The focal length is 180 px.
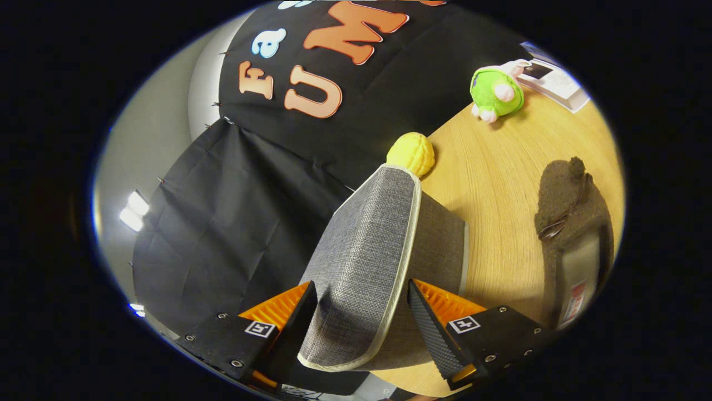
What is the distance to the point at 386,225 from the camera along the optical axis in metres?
0.159

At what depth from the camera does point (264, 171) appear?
88.2 cm

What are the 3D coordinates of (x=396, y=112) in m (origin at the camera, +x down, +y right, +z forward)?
(-0.430, 0.138, 0.620)

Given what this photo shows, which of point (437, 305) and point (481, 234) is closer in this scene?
point (437, 305)

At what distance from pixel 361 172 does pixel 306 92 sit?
1.870 ft

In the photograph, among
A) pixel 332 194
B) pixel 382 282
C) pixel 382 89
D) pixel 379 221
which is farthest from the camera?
pixel 332 194

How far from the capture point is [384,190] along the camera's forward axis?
0.178 m

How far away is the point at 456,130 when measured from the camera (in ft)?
1.462

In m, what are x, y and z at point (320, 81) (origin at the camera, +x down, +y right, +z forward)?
(-0.608, -0.173, 0.574)

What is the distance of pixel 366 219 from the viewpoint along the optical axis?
0.525ft

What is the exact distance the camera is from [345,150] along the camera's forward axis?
0.896m

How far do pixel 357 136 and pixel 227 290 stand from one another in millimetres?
1089

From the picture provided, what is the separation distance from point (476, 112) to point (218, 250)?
1190 mm

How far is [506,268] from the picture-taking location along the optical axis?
0.155 meters

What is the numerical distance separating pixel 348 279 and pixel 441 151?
0.492 meters

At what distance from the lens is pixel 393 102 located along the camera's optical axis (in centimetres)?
58.4

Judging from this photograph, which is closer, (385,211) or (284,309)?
(284,309)

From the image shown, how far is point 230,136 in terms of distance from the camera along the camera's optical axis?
2.934 ft

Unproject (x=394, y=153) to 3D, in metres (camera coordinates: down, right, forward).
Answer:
(-0.171, 0.092, 0.478)

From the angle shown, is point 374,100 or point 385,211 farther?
point 374,100

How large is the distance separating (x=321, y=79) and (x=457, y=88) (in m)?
0.535

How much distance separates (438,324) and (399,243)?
3.45 inches

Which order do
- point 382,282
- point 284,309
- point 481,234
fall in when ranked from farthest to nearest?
point 481,234 → point 382,282 → point 284,309
